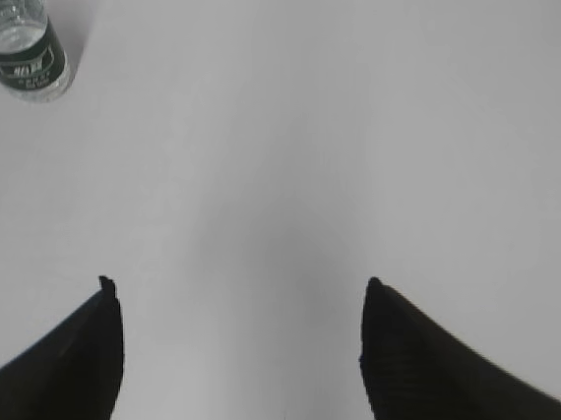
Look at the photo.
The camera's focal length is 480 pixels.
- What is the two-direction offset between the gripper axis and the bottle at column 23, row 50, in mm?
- 166 millimeters left, then 35 millimeters up
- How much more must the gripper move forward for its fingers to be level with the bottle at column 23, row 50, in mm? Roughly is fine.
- ~306 millimeters
